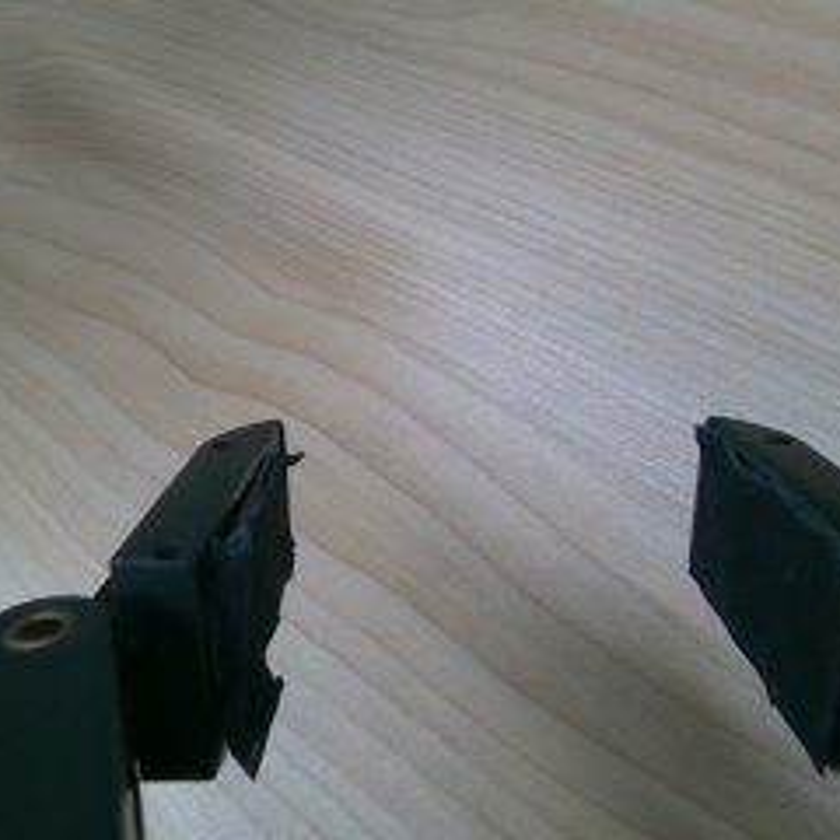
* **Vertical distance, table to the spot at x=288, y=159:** 0 cm
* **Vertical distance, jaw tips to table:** 3 cm
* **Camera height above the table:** 14 cm
